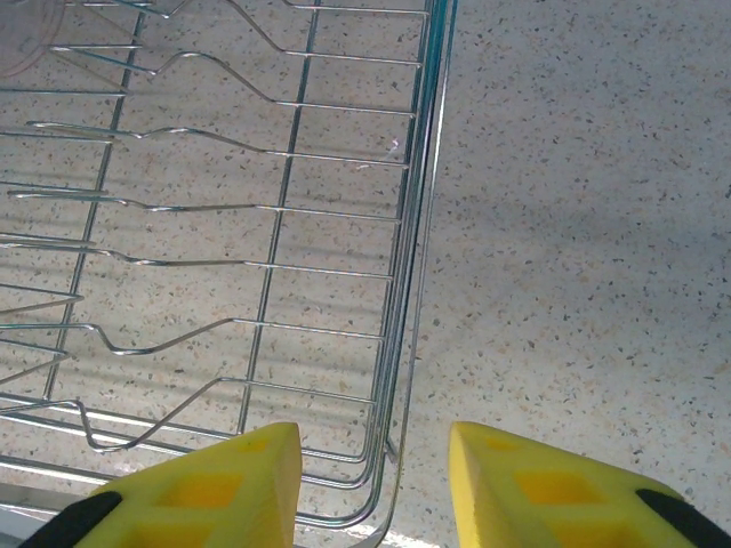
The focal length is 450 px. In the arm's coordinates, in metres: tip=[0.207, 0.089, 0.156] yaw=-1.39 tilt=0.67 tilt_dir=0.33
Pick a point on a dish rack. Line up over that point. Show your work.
Dish rack: pixel (219, 164)
Where the gripper would land: (394, 416)
Offset right in the image ≈ -0.110 m
Offset up in the image ≈ 0.140 m
Image right, in the arm's axes = (cos(yaw), sin(yaw)) = (cos(-1.39), sin(-1.39)) = (0.180, -0.984)
Image up, in the arm's axes = (-sin(yaw), cos(yaw)) = (0.984, 0.180)
Move = offset right · image right + offset up · image up = -0.110 · (0.180, -0.984) + 0.140 · (0.984, 0.180) = (0.118, 0.133) m
New position = tip + move = (0.207, 0.089) + (0.118, 0.133) = (0.325, 0.222) m
Length of the move = √(0.118² + 0.133²) = 0.178 m
Already lined up (within 0.02 m)? 0.178 ≥ 0.02, so no
